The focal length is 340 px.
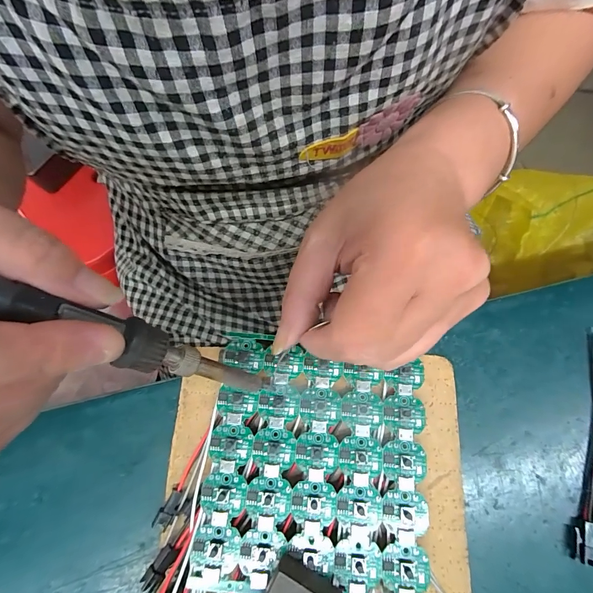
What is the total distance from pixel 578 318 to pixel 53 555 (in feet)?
1.030

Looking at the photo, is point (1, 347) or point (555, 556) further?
point (555, 556)

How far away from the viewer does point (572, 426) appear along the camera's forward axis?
17.4 centimetres

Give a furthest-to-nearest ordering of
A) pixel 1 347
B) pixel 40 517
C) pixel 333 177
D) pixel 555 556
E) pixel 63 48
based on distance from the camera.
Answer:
pixel 333 177, pixel 40 517, pixel 555 556, pixel 63 48, pixel 1 347

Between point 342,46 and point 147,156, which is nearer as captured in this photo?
point 342,46

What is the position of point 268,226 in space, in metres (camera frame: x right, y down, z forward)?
(-0.021, -0.053, 0.261)

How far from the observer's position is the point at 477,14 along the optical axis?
16.0 centimetres

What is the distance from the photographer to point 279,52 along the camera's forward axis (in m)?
0.144

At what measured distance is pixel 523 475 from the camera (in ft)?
0.555

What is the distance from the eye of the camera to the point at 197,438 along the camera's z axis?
0.601 feet

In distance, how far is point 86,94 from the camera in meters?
0.151

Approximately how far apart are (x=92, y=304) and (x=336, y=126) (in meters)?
0.149

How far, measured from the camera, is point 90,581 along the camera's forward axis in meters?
0.167

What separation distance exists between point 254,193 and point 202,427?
0.526 feet

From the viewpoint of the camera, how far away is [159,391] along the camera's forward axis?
19.5cm

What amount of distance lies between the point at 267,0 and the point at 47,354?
136 mm

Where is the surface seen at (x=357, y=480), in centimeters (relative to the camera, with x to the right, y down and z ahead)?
(2.9, 9.0, 15.9)

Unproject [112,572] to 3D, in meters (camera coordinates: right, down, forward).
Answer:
(-0.093, 0.140, 0.168)

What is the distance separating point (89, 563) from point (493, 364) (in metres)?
0.240

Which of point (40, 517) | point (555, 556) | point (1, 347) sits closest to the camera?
point (1, 347)

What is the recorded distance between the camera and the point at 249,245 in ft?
0.879

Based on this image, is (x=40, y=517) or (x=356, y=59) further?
(x=40, y=517)
